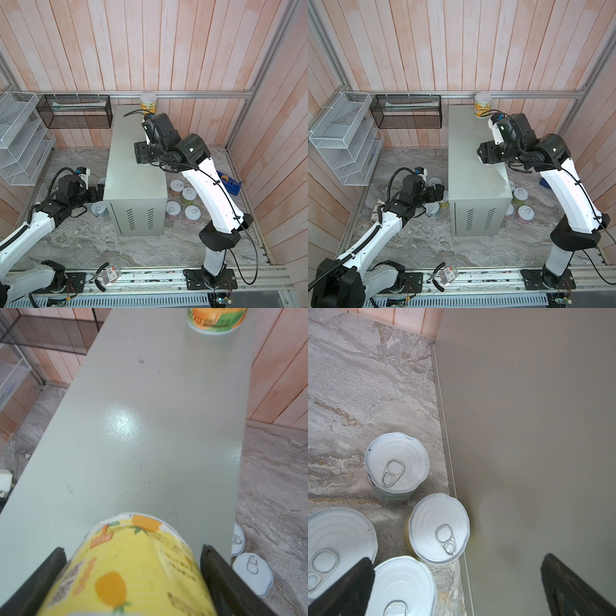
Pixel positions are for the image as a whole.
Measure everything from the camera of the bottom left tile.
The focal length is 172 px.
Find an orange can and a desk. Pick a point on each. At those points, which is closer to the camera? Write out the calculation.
Orange can: pixel (214, 321), depth ≈ 21.0 cm
Desk: pixel (135, 427), depth ≈ 18.7 cm
Depths: 18.7 < 21.0
Closer: desk
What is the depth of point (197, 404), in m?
0.19
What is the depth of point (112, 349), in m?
0.24
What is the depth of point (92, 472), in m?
0.17
